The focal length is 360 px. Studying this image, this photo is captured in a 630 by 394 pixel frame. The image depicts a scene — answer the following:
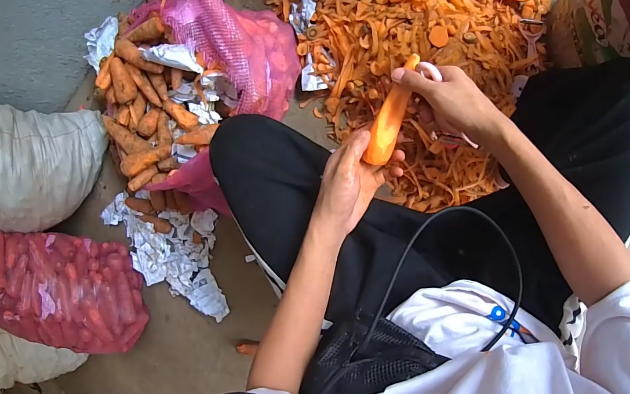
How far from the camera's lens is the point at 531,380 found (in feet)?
0.716

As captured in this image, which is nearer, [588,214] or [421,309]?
[588,214]

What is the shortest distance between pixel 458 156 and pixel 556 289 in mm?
393

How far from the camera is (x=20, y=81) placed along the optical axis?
0.838 metres

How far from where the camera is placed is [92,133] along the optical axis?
3.095 feet

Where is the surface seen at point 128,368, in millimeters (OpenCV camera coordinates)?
(-786, 709, 1212)

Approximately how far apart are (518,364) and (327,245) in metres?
0.236

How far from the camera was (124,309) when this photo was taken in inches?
36.46

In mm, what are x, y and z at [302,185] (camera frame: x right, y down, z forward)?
(-16, -14, 435)

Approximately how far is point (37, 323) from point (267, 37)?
991 mm

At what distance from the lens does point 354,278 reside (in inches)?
16.52

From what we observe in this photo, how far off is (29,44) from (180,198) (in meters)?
0.709

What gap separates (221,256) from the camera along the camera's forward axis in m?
0.954

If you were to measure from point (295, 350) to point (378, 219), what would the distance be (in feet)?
0.613

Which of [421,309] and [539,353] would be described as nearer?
[539,353]

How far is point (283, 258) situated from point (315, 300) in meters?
0.072

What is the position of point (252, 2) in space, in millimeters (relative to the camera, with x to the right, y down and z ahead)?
(-174, -509, 833)

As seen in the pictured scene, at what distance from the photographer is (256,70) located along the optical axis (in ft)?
1.977

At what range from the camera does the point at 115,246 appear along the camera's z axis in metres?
0.989

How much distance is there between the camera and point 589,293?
0.858 feet
